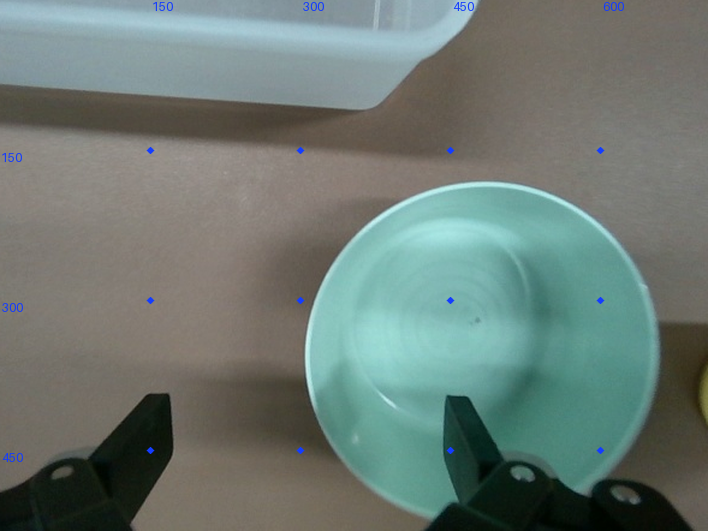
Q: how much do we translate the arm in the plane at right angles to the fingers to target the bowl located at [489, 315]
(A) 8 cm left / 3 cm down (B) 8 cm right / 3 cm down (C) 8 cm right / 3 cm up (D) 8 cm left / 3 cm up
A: C
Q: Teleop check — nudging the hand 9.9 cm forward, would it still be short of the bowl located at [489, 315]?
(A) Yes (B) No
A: B
